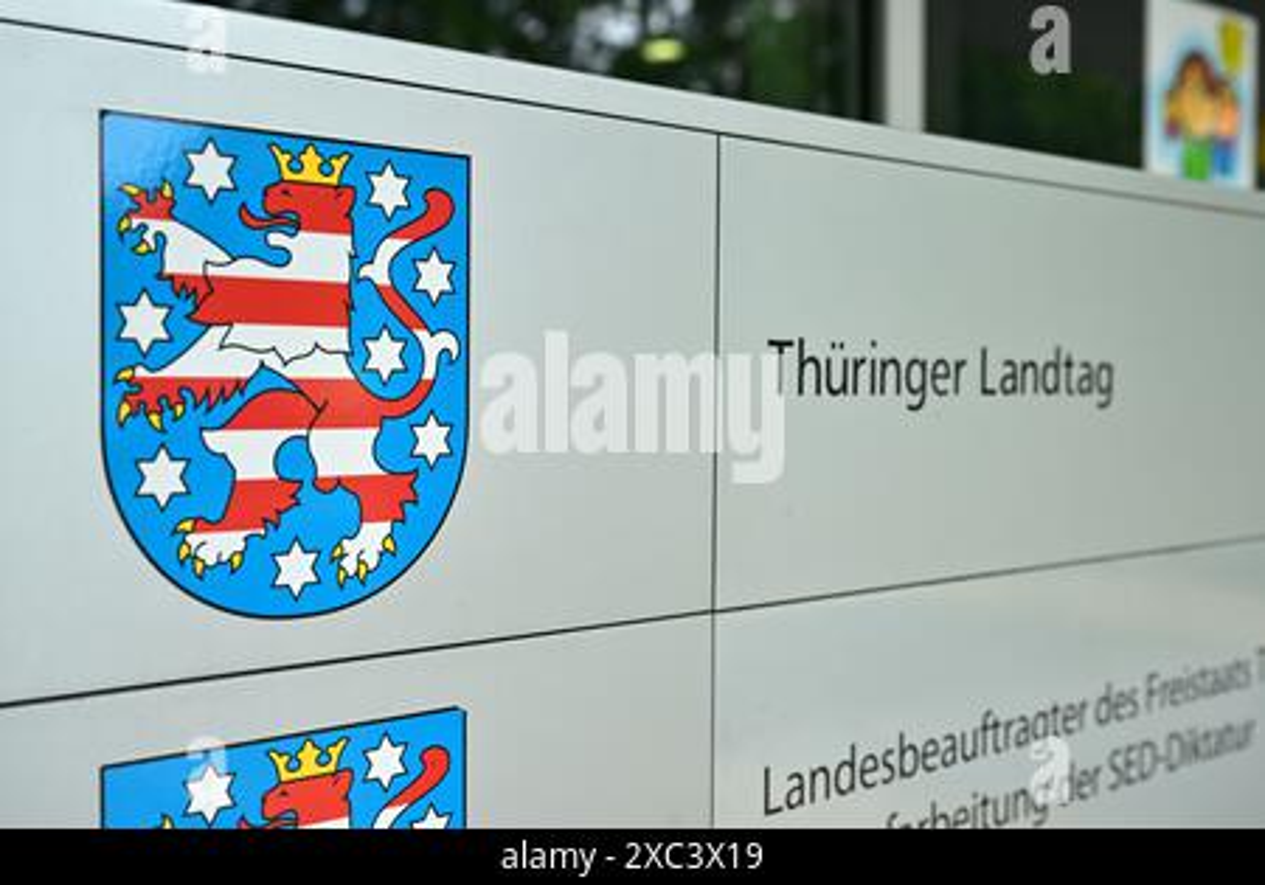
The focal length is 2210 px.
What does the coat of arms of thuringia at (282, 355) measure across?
Roughly 0.124 m
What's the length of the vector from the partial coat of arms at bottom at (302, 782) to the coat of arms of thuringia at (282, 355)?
Roughly 0.147 m
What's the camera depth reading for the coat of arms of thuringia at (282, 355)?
Roughly 0.746 m
